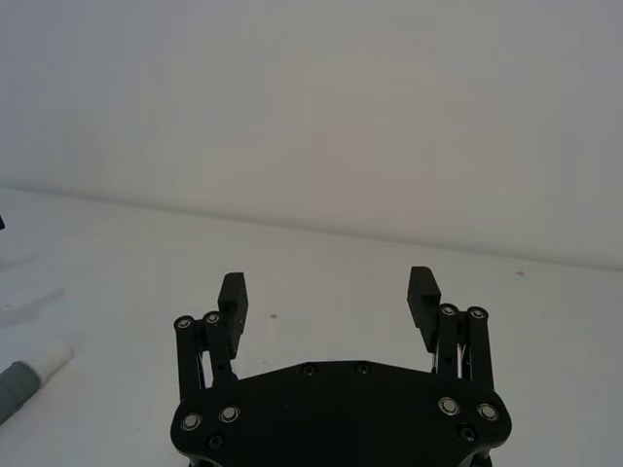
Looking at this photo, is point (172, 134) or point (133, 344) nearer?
point (133, 344)

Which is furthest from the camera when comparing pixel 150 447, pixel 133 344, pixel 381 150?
pixel 381 150

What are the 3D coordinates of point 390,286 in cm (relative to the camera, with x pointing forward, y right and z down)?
(39.8, 8.0, 5.5)

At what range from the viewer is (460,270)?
1.388 ft

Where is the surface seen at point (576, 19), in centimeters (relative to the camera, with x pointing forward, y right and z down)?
(33.1, 23.0, -18.7)

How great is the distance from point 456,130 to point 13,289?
47.1cm

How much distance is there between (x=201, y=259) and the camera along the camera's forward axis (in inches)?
16.72

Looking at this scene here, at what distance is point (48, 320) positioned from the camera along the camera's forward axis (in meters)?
0.340

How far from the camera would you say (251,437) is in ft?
0.318

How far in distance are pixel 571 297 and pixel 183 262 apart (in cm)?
41.2

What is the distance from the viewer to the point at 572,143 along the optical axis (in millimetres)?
374

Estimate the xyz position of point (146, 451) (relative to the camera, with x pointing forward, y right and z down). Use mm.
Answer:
(247, -109, 143)

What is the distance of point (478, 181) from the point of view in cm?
41.4

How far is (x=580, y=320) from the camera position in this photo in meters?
0.363

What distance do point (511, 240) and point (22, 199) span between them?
2.080 ft

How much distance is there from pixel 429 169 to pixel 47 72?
46.9 centimetres

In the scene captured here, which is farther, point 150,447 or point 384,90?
point 384,90

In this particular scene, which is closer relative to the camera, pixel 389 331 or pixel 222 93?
pixel 389 331

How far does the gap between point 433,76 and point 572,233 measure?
23.3cm

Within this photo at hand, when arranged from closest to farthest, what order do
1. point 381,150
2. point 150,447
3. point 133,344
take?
point 150,447 → point 133,344 → point 381,150

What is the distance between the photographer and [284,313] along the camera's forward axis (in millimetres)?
358

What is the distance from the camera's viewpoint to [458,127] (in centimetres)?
39.1

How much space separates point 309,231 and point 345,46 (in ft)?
0.702
